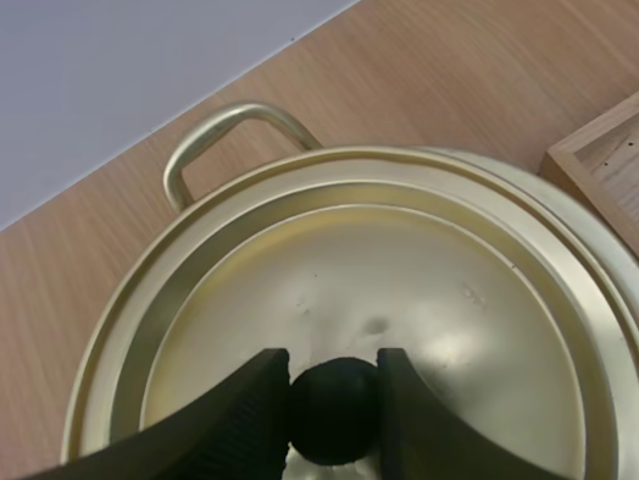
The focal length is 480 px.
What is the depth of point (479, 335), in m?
0.141
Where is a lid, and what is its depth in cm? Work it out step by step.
Position in the image: (353, 250)
Edges: (121, 286), (635, 362)
Span in the image = √((635 - 121)² + (362 - 286)²) = 520 px
Real span ≈ 15.7 cm
Distance from the camera = focal length × real span / span in the image = 480 × 15.7 / 520 = 14.5 cm
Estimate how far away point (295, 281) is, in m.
0.157
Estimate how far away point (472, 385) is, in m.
0.136
